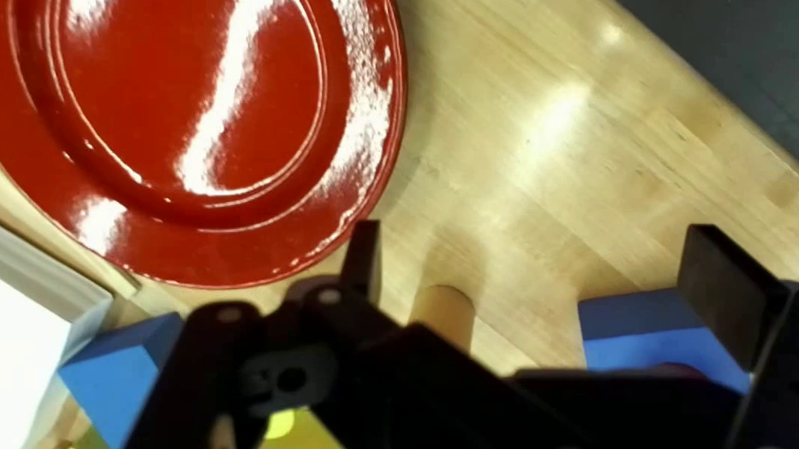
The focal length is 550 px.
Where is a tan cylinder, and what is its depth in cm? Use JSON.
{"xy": [442, 308], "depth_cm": 30.5}
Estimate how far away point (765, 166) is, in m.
0.27
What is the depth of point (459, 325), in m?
0.30
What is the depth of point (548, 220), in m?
0.30
